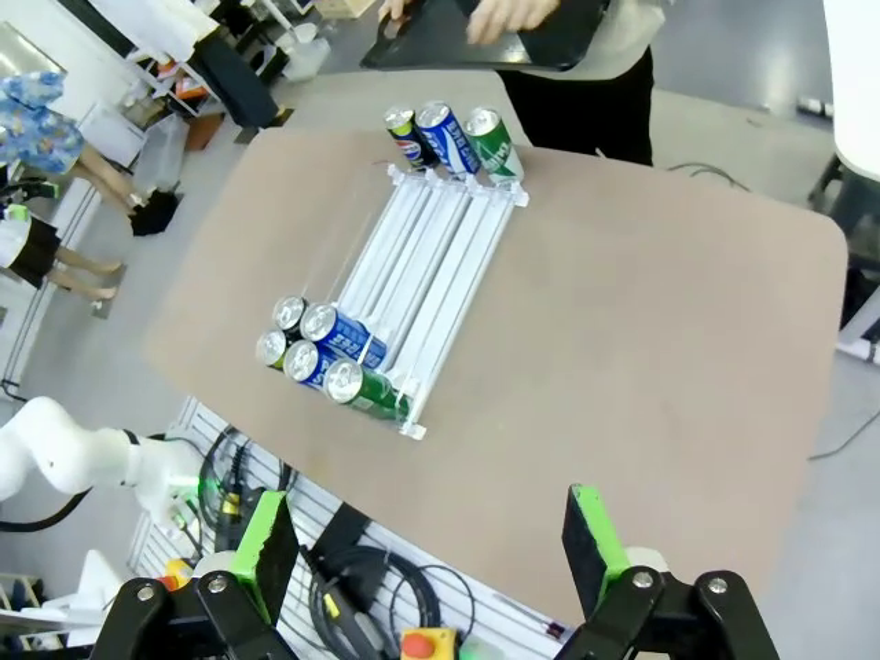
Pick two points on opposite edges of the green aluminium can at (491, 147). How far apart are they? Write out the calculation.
Real size: about 4.9 cm
Opposite edges: (477, 155), (509, 138)
Apparent size = sqrt((509 - 477)^2 + (155 - 138)^2) = 36 px
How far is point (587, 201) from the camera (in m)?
0.66
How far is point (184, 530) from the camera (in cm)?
88.4
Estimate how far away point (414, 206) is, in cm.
77.6
